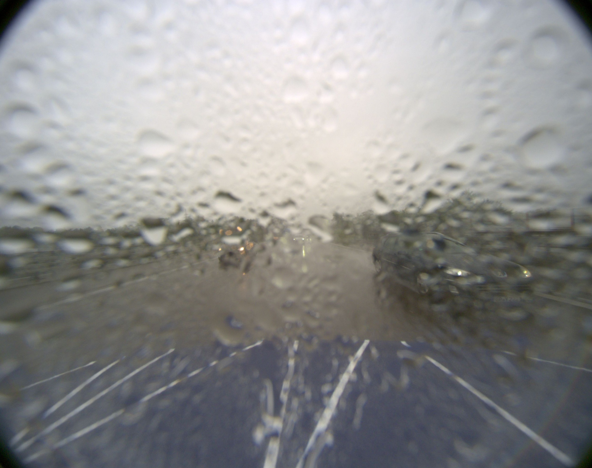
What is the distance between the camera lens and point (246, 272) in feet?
31.5

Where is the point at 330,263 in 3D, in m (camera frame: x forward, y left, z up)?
(11.31, -1.82, -1.47)

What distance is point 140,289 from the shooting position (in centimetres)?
684

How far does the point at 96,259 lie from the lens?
1118 cm

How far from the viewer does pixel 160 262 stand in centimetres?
1367

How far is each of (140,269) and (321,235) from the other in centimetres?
5374

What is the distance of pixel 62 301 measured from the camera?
5.77 m

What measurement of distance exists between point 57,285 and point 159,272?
10.5ft

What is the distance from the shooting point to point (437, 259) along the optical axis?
6244 mm

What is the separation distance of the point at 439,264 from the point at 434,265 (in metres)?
0.20

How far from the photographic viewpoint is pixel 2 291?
22.4ft

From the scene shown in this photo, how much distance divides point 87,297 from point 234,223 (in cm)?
4776

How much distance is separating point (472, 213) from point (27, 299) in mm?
49824

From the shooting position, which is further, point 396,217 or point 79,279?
point 396,217

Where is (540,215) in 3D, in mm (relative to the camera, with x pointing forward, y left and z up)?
(23468, -27484, 2348)

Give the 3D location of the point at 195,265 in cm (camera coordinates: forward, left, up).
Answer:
(1206, 590, -167)

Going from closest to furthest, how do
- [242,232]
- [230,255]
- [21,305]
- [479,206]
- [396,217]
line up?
[21,305], [230,255], [479,206], [242,232], [396,217]

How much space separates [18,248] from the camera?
38.9 m

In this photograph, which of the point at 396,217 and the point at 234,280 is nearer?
the point at 234,280

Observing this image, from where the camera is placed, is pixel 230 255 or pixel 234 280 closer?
pixel 234 280

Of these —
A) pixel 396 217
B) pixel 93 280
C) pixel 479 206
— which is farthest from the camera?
pixel 396 217

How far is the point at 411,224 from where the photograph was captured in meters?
51.6

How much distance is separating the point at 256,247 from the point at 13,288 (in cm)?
1111
